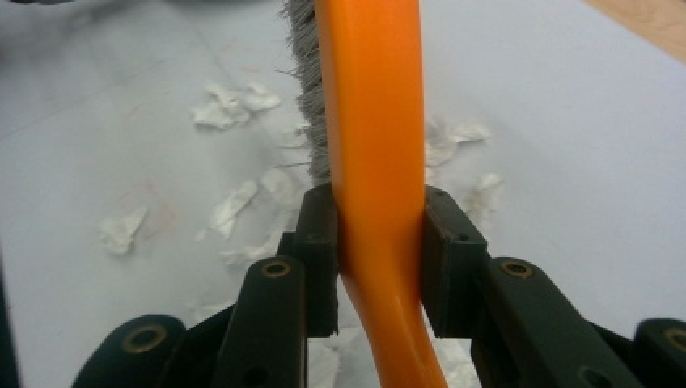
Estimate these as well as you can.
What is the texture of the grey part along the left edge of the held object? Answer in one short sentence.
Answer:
It is bristly, with many fine, stiff-looking strands.
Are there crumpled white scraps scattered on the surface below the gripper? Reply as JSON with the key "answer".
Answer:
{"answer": "yes"}
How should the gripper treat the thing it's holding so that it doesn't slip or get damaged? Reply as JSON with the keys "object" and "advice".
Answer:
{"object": "brush", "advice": "Keep a firm, steady grip on the smooth orange body and avoid crushing the bristles."}
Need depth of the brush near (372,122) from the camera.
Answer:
Roughly 8.3 cm.
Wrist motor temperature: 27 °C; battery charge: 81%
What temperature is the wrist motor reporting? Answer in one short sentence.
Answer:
The wrist motor is reporting 27 °C.
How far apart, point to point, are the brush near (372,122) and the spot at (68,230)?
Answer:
They're about 25.9 cm apart.
